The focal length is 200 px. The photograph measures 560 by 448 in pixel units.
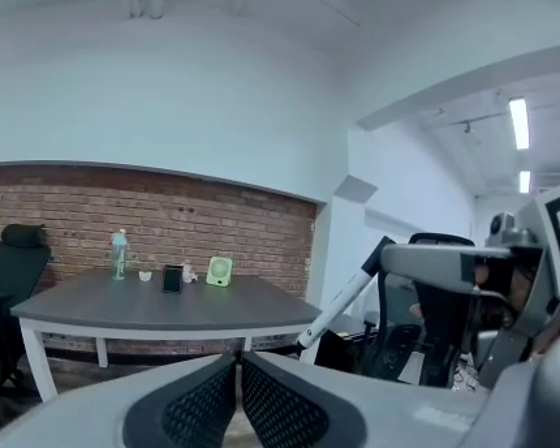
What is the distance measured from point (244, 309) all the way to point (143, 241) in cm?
89.3

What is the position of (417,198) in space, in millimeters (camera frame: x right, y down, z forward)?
(1915, -398, 2581)

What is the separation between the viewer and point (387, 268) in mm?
157

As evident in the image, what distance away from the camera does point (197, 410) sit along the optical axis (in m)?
0.055

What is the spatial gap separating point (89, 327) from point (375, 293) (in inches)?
93.12

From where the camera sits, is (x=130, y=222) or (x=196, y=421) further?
(x=130, y=222)

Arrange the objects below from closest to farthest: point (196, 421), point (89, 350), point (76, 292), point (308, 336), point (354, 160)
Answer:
1. point (196, 421)
2. point (308, 336)
3. point (76, 292)
4. point (89, 350)
5. point (354, 160)

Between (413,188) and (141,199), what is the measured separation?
3093 millimetres

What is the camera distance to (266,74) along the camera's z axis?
4.958 ft

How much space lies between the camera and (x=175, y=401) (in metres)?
0.046

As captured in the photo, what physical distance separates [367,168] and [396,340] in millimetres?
1366

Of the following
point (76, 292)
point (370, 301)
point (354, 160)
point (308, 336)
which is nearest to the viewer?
point (308, 336)

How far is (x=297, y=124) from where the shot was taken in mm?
1623

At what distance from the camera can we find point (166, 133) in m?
1.114

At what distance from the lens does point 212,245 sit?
136.3 cm

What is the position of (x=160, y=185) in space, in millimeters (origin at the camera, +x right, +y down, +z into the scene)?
(-803, -290, 1203)

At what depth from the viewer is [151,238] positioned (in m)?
1.149

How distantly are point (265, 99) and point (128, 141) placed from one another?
41.65 inches

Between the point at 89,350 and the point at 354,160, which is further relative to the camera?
the point at 354,160

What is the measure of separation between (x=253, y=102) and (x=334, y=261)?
4.703 feet

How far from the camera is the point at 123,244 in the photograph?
834mm

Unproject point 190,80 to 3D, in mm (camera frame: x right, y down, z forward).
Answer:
(-589, -1071, 1203)
